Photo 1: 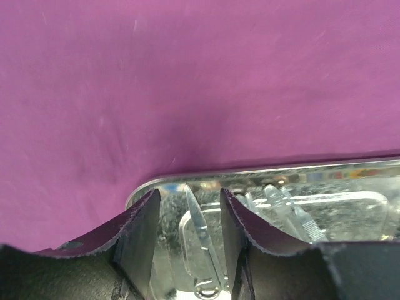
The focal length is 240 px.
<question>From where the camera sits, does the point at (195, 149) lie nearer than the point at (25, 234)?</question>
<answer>yes</answer>
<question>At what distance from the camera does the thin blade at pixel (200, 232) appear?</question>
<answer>approx. 19.7 centimeters</answer>
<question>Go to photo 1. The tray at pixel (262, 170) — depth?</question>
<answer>approx. 17.2 centimeters</answer>
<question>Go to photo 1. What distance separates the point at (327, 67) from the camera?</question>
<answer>approx. 14.5 centimeters</answer>
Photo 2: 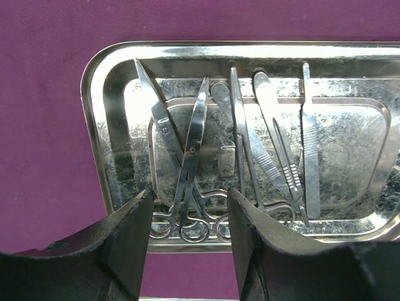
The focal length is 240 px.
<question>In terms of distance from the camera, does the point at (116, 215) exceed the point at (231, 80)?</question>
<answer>no</answer>
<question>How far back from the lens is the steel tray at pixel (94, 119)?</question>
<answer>approx. 16.4 centimeters</answer>
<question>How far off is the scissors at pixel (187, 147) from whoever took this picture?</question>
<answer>approx. 17.4 centimeters</answer>
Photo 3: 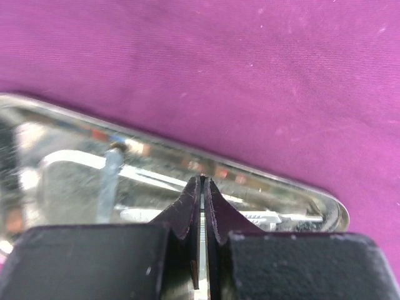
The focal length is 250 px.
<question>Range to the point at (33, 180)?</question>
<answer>approx. 16.4 centimeters</answer>
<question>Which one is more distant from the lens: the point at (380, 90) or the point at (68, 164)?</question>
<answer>the point at (68, 164)</answer>
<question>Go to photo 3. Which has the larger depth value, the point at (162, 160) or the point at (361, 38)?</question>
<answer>the point at (162, 160)</answer>
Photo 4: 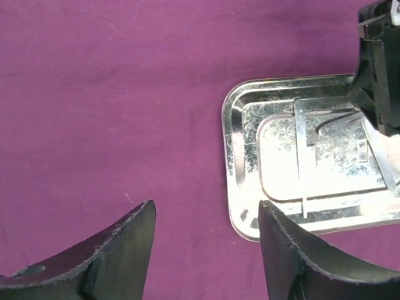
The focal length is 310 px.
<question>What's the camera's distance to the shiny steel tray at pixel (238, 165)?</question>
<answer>approx. 31.2 centimeters</answer>
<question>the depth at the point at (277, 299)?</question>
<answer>approx. 9.9 centimeters</answer>
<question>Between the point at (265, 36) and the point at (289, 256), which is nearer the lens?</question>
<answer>the point at (289, 256)</answer>
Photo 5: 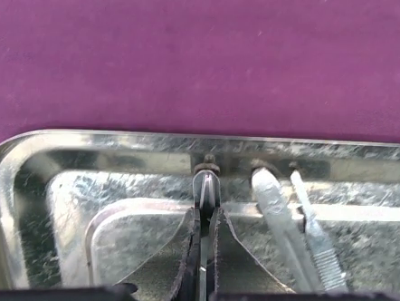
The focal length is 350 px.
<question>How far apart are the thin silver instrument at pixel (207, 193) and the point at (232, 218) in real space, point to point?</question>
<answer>approx. 2.0 centimeters</answer>
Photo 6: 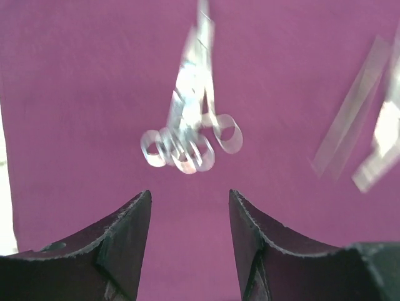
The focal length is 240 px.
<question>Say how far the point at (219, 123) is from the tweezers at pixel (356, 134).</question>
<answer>approx. 13.4 centimeters</answer>
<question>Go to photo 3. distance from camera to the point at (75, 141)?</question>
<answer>approx. 14.5 centimeters</answer>
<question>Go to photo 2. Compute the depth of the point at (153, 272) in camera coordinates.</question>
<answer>approx. 23.2 centimeters</answer>
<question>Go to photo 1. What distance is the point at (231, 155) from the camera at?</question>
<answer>approx. 16.9 centimeters</answer>
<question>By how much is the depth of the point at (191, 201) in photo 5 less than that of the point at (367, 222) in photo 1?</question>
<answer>5.0 centimeters</answer>
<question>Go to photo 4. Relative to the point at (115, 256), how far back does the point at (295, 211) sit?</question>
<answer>approx. 23.1 centimeters</answer>
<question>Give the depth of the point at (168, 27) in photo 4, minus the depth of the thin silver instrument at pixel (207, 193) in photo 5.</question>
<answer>14.9 centimeters</answer>
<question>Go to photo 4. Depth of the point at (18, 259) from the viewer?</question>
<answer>approx. 31.3 centimeters</answer>
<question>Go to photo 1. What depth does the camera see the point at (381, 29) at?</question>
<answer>approx. 13.7 centimeters</answer>
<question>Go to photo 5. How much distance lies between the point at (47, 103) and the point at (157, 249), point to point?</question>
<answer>approx. 7.6 centimeters</answer>
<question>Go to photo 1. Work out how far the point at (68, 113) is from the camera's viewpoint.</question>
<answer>approx. 15.2 centimeters</answer>
